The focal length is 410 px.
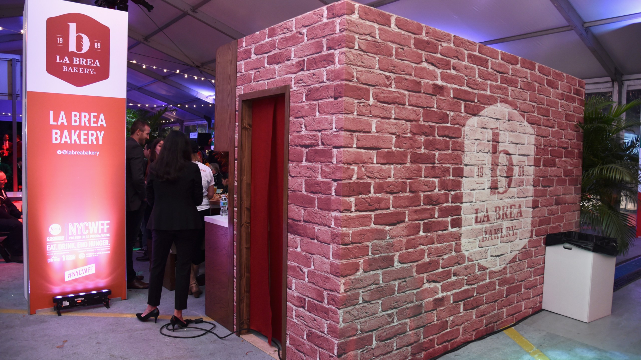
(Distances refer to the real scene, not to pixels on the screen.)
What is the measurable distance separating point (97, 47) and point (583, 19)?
6.77m

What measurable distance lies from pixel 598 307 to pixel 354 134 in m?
3.11

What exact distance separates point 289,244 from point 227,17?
7115 mm

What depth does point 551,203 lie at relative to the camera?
3.89 m

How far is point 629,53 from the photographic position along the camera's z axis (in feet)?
22.5

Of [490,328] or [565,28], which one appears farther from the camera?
[565,28]

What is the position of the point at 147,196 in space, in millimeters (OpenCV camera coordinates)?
(-1498, 146, 3545)

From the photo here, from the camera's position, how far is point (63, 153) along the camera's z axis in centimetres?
374

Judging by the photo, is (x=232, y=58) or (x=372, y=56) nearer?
(x=372, y=56)

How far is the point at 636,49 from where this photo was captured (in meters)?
6.70

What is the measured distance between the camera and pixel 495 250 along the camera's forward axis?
3348 mm

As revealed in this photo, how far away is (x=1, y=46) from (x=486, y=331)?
13616 millimetres

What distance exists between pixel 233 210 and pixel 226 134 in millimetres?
618

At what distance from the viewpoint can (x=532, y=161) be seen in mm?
3637

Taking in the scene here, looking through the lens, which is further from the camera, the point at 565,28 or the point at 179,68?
the point at 179,68

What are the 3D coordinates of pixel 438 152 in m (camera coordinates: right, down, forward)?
(0.82, -0.19, 2.85)

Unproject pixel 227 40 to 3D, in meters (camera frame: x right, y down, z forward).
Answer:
(-2.11, -3.18, 9.30)

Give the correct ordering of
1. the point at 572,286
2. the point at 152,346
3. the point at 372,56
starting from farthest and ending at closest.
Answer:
the point at 572,286 → the point at 152,346 → the point at 372,56

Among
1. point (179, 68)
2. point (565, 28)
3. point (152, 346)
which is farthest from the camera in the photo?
point (179, 68)

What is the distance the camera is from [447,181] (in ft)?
9.64

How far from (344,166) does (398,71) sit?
74cm

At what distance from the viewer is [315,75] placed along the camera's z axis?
2.47 metres

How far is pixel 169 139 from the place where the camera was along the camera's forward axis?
333 cm
